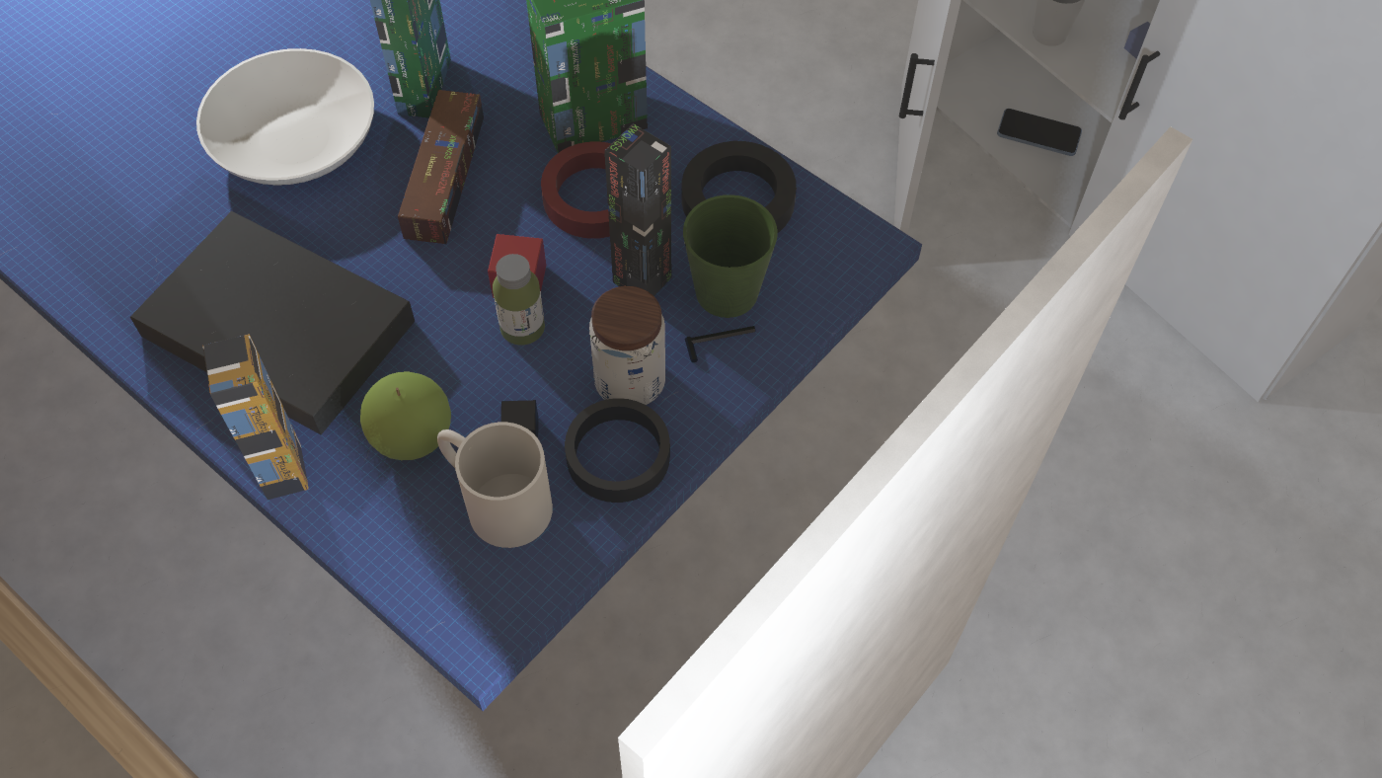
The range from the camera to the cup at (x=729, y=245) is 135 cm.
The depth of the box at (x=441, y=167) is 139 cm.
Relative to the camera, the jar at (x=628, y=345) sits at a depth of 120 cm.
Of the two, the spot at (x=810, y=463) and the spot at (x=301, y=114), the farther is the spot at (x=810, y=463).
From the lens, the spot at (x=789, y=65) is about 268 cm away.
